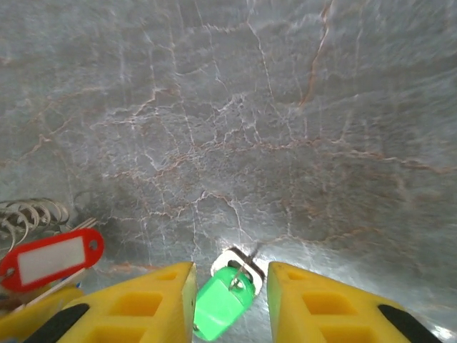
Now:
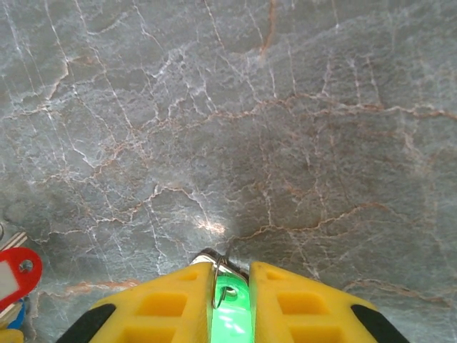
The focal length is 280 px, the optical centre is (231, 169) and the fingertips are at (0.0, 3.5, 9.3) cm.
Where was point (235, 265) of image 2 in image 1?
[255, 264]
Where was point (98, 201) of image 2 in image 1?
[155, 197]
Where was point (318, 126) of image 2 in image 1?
[334, 164]
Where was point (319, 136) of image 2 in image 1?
[334, 171]
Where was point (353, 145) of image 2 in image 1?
[359, 181]
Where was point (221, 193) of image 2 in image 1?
[253, 204]
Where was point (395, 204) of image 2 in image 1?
[387, 230]
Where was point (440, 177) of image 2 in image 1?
[422, 214]
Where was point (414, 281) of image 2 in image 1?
[398, 297]
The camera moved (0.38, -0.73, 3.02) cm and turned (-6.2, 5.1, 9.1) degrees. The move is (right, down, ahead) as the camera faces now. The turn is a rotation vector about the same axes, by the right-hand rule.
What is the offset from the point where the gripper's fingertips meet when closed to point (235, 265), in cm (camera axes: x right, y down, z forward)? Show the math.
In image 1: (255, 264)
Lens distortion: small
Without the rotation = (255, 264) rotated by (6.2, -5.1, -9.1) degrees = (242, 228)
Shift in y = 228 − 265 = -37 px
Pixels from centre = 228 − 169 = 59 px
Depth = (focal length × move down − pixels from centre × move ahead) / shift = (280 × (-0.73) − 59 × 3.02) / (-37) = (-204.4 − 178.18) / (-37) = -382.58 / (-37) = 10.3 cm
Right of the camera = (x − centre x) × depth / focal length = (235 − 231) × 10.3 / 280 = 0.1 cm
Down from the camera = (y − centre y) × depth / focal length = (265 − 169) × 10.3 / 280 = 3.5 cm
From the fingertips = (right, down, depth) − fingertips = (0.1, 3.5, 10.3) − (0.0, 3.5, 9.3) = (0.1, 0.0, 1.0) cm
Is that point where the fingertips would close? maybe
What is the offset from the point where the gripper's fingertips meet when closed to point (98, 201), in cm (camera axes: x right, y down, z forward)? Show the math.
In image 1: (155, 197)
Lens distortion: small
Without the rotation = (155, 197) rotated by (6.2, -5.1, -9.1) degrees = (131, 181)
Shift in x = 131 − 98 = 33 px
Pixels from centre = 131 − 231 = -100 px
Depth = (focal length × move right − pixels from centre × move ahead) / shift = (280 × 0.38 − (-100) × 3.02) / 33 = (106.4 − (-302)) / 33 = 408.4 / 33 = 12.4 cm
Right of the camera = (x − centre x) × depth / focal length = (98 − 231) × 12.4 / 280 = -5.9 cm
Down from the camera = (y − centre y) × depth / focal length = (201 − 169) × 12.4 / 280 = 1.4 cm
From the fingertips = (right, down, depth) − fingertips = (-5.9, 1.4, 12.4) − (0.0, 3.5, 9.3) = (-5.9, -2.1, 3.1) cm
Is that point where the fingertips would close? no
